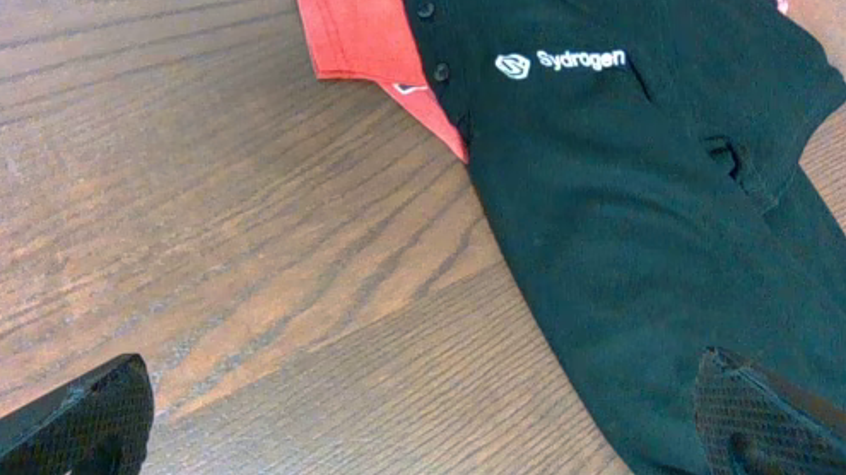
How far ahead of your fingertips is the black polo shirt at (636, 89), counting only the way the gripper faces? roughly 282 mm
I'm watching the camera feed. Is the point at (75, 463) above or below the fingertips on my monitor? below
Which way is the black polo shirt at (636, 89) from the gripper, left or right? right
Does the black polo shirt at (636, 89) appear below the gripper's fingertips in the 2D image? no
